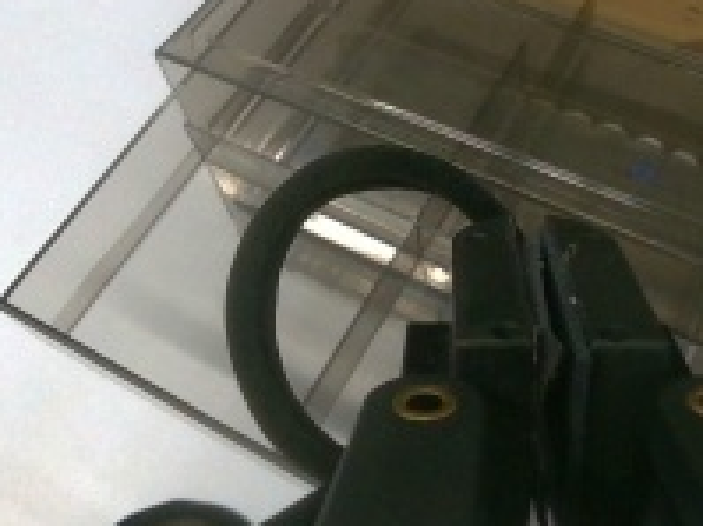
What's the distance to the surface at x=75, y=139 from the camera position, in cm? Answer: 33.7 cm from the camera.
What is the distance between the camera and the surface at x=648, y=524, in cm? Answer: The surface at x=648, y=524 sits about 7.7 cm away.
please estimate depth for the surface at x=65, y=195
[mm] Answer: I'd say 323 mm.
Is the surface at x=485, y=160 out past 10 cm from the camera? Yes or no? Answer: yes
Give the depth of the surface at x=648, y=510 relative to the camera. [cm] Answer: Roughly 7.7 cm.
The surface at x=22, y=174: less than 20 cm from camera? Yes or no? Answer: no
